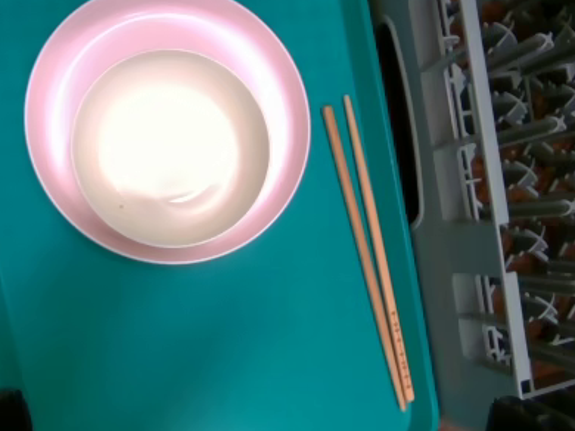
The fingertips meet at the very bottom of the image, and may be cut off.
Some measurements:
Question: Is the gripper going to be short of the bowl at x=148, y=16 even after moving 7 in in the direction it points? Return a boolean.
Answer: True

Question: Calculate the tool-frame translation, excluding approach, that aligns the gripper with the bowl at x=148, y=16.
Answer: Left: 75 mm, up: 68 mm.

